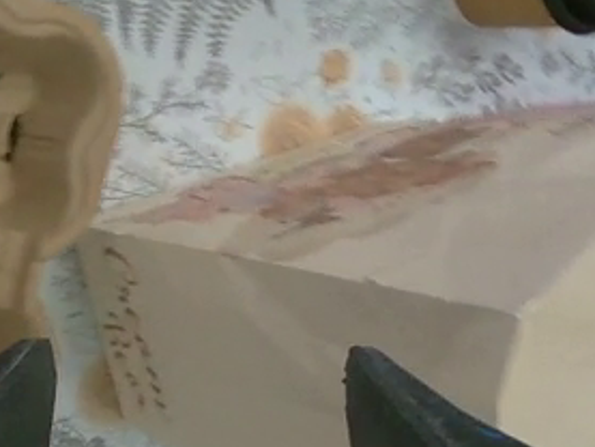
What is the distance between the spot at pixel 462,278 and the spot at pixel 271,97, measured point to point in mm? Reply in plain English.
About 275 millimeters apart.
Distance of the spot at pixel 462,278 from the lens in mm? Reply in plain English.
The camera is 228 millimeters from the spot at pixel 462,278.
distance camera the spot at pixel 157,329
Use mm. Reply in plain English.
Depth: 364 millimeters.
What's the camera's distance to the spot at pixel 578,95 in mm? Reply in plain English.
Depth: 647 millimeters.
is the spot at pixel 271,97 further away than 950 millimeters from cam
No.
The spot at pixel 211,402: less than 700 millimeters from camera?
Yes.
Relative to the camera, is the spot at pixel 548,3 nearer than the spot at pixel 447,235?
No.
